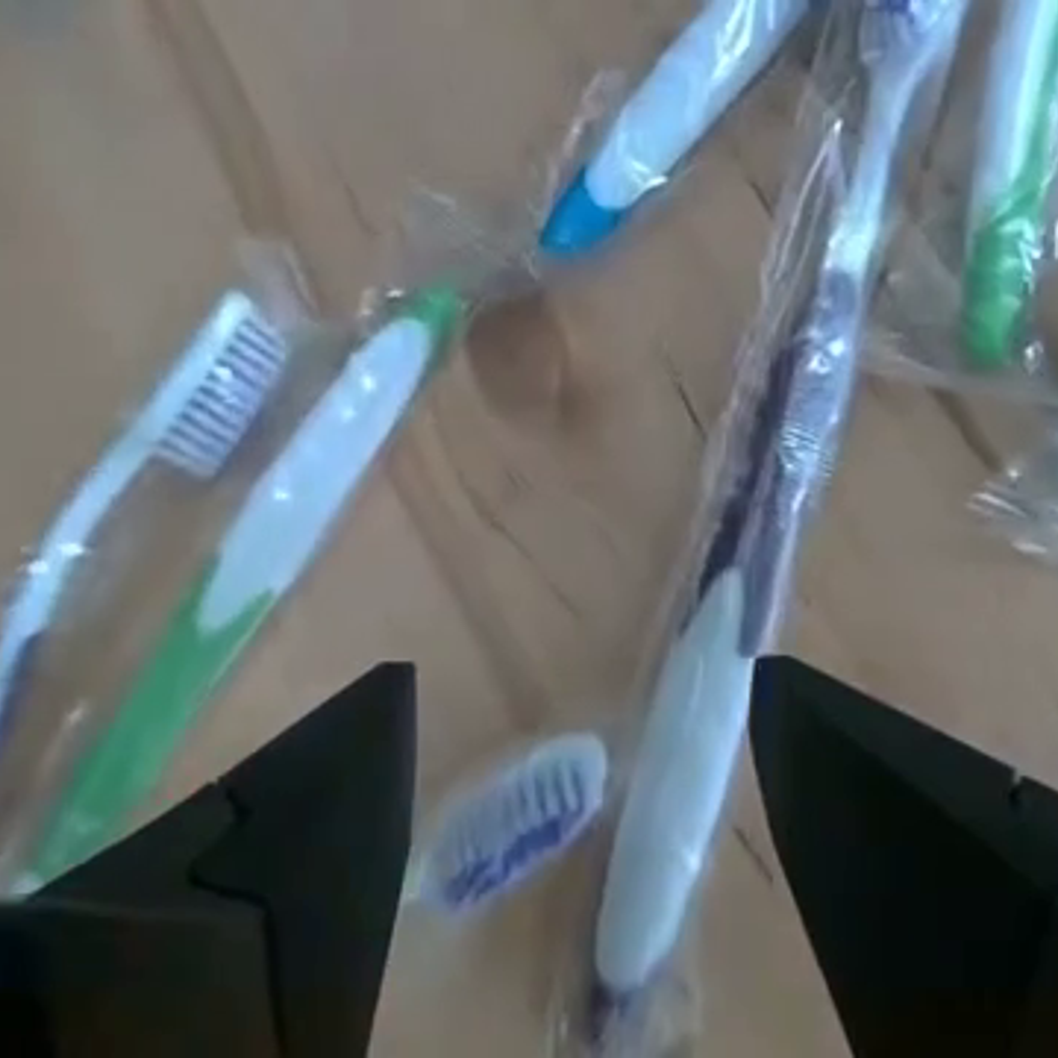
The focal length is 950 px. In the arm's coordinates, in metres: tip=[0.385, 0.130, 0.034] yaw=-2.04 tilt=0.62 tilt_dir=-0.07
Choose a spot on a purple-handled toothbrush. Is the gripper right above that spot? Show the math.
Purple-handled toothbrush: pixel (718, 601)
Going straight down, the gripper lands at: (642, 696)
Error right in the picture ≈ 0.012 m
Error up in the picture ≈ 0.013 m
Picture right, in the arm's axes = (cos(yaw), sin(yaw)) = (cos(-2.04), sin(-2.04)) = (-0.452, -0.892)
Picture up, in the arm's axes = (-sin(yaw), cos(yaw)) = (0.892, -0.452)
Move = error right × picture right + error up × picture up = 0.012 × (-0.452, -0.892) + 0.013 × (0.892, -0.452) = (0.006, -0.017) m
New position = tip + move = (0.385, 0.130) + (0.006, -0.017) = (0.391, 0.113) m
Length of the move = √(0.006² + (-0.017)²) = 0.018 m
Lined up (within 0.02 m)? 0.018 < 0.02, so yes
